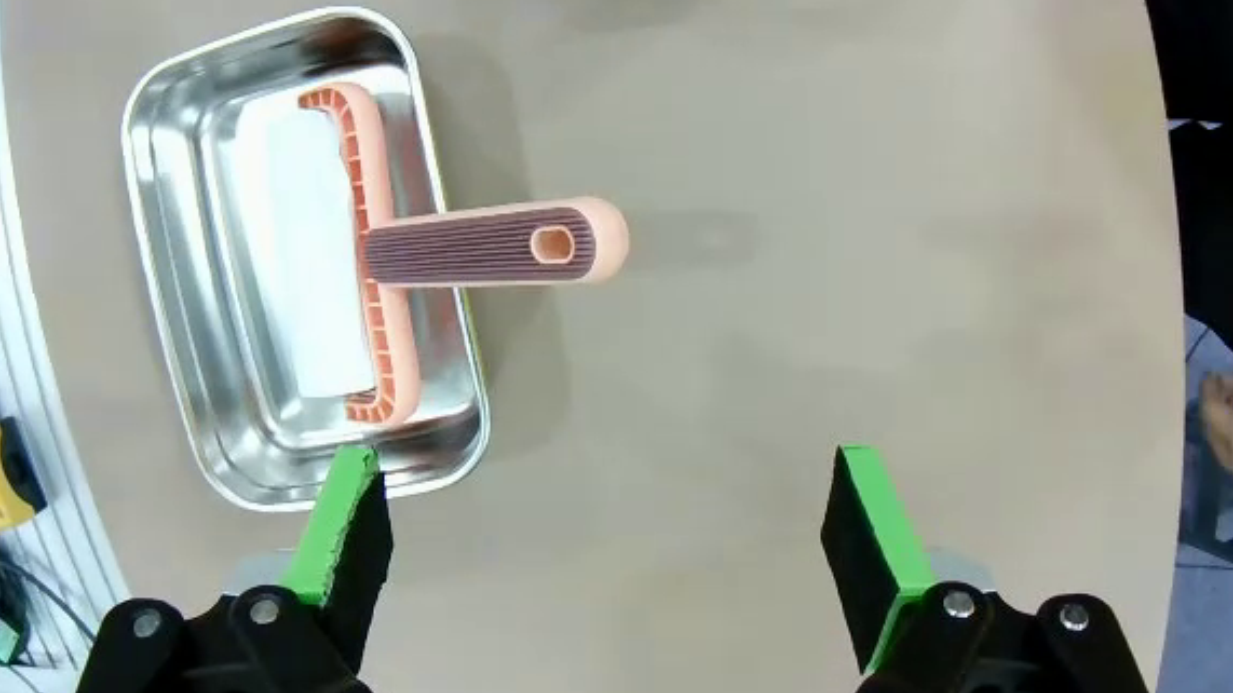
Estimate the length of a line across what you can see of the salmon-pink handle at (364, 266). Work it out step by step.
Physical size ≈ 13.2 cm
Edge pixels: (336, 83), (389, 426)
Size in the image = √((389 − 336)² + (426 − 83)²) = 347 px
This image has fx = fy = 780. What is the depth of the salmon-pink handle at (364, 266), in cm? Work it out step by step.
Depth = focal length × physical size / size in the image = 780 × 13.2 / 347 = 29.7 cm
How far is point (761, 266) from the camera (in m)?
0.336
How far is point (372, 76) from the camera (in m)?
0.312
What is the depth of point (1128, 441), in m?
0.352
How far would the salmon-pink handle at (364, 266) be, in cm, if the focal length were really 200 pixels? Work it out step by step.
Depth = focal length × physical size / size in the image = 200 × 13.2 / 347 = 7.6 cm
